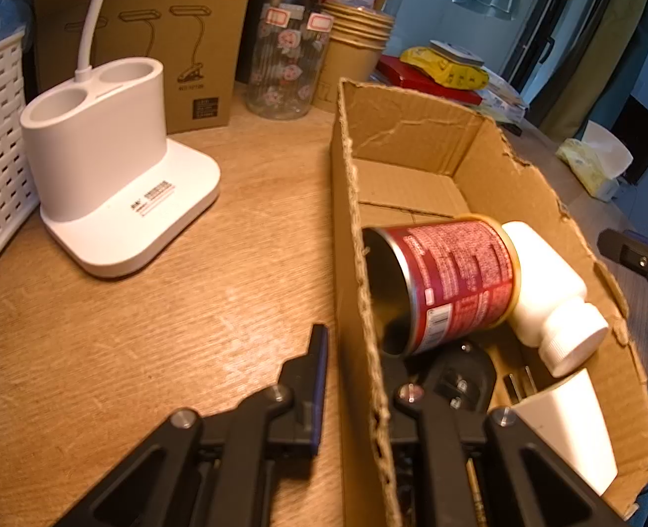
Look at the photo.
Please report how much more distance separates the camera from the spot at pixel (453, 13) than from the red can located at (450, 280). (Unit: metres)

1.418 m

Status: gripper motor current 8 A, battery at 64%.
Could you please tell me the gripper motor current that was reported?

The reported gripper motor current is 8 A.

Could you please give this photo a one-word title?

Workspace

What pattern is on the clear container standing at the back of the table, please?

Pink flowers

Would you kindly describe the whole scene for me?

A wooden table holds an open cardboard box with a red-labelled can, a white bottle and a white item with metal prongs inside. Black gripper parts reach in from the bottom of the view. A white lamp-like base, a floral clear container, stacked paper cups and another cardboard box stand towards the back.

